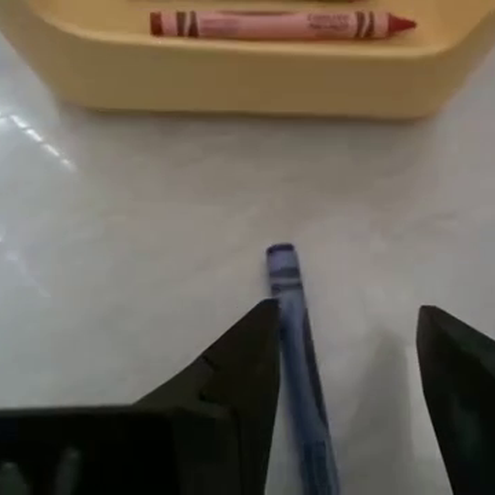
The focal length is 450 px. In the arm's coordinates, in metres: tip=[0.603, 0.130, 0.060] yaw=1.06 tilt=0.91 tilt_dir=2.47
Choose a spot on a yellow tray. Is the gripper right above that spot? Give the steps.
Yellow tray: at (113, 68)
Spot straight below the gripper: (332, 345)
Offset right in the picture ≈ -0.068 m
Offset up in the picture ≈ 0.065 m
Picture right, in the arm's axes = (cos(yaw), sin(yaw)) = (cos(1.06), sin(1.06)) = (0.489, 0.872)
Picture up, in the arm's axes = (-sin(yaw), cos(yaw)) = (-0.872, 0.489)
Move = offset right * picture right + offset up * picture up = -0.068 * (0.489, 0.872) + 0.065 * (-0.872, 0.489) = (-0.090, -0.028) m
New position = tip + move = (0.603, 0.130) + (-0.090, -0.028) = (0.513, 0.102) m
Distance to move = sqrt((-0.090)^2 + (-0.028)^2) = 0.094 m
Lined up (within 0.02 m)? 0.094 >= 0.02, so no
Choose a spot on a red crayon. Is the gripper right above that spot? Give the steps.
Red crayon: at (228, 25)
Spot straight below the gripper: (332, 345)
Offset right in the picture ≈ -0.040 m
Offset up in the picture ≈ 0.097 m
Picture right, in the arm's axes = (cos(yaw), sin(yaw)) = (cos(1.06), sin(1.06)) = (0.489, 0.872)
Picture up, in the arm's axes = (-sin(yaw), cos(yaw)) = (-0.872, 0.489)
Move = offset right * picture right + offset up * picture up = -0.040 * (0.489, 0.872) + 0.097 * (-0.872, 0.489) = (-0.104, 0.013) m
New position = tip + move = (0.603, 0.130) + (-0.104, 0.013) = (0.499, 0.143) m
Distance to move = sqrt((-0.104)^2 + 0.013^2) = 0.105 m
Lined up (within 0.02 m)? 0.105 >= 0.02, so no
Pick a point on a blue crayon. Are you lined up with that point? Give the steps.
Blue crayon: at (283, 267)
Spot straight below the gripper: (332, 345)
Offset right in the picture ≈ -0.016 m
Offset up in the picture ≈ 0.020 m
Picture right, in the arm's axes = (cos(yaw), sin(yaw)) = (cos(1.06), sin(1.06)) = (0.489, 0.872)
Picture up, in the arm's axes = (-sin(yaw), cos(yaw)) = (-0.872, 0.489)
Move = offset right * picture right + offset up * picture up = -0.016 * (0.489, 0.872) + 0.020 * (-0.872, 0.489) = (-0.025, -0.004) m
New position = tip + move = (0.603, 0.130) + (-0.025, -0.004) = (0.578, 0.126) m
Distance to move = sqrt((-0.025)^2 + (-0.004)^2) = 0.025 m
Lined up (within 0.02 m)? 0.025 >= 0.02, so no
